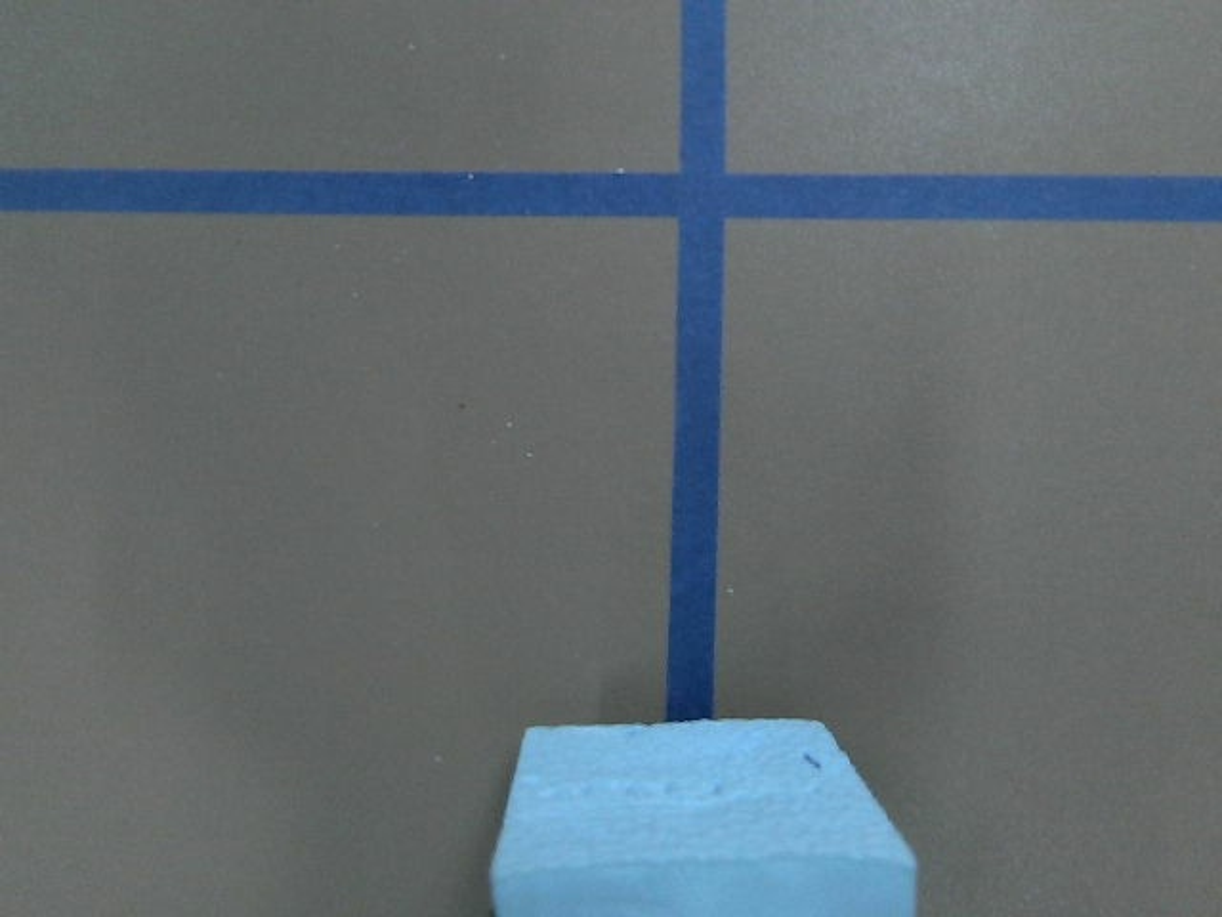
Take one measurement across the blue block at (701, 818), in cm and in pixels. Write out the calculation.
Actual size ≈ 5.6 cm
Edges: (505, 818), (886, 818)
Size in the image = 886 - 505 = 381 px
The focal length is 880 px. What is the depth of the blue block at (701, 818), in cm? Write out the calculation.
Distance from the camera = focal length · actual size / size in the image = 880 · 5.6 / 381 = 12.9 cm
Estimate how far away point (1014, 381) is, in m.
0.19
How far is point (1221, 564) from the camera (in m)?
0.18
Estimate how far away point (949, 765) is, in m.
0.19
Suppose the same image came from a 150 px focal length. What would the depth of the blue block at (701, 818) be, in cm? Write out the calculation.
Distance from the camera = focal length · actual size / size in the image = 150 · 5.6 / 381 = 2.2 cm
